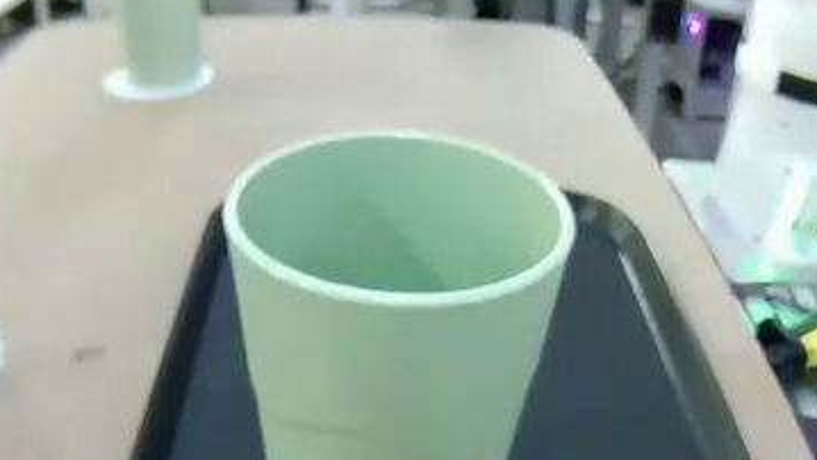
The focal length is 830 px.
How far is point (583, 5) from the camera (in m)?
2.09
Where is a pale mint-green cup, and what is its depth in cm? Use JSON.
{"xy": [399, 258], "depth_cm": 25.1}
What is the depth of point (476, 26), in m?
0.82
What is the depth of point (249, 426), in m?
0.36
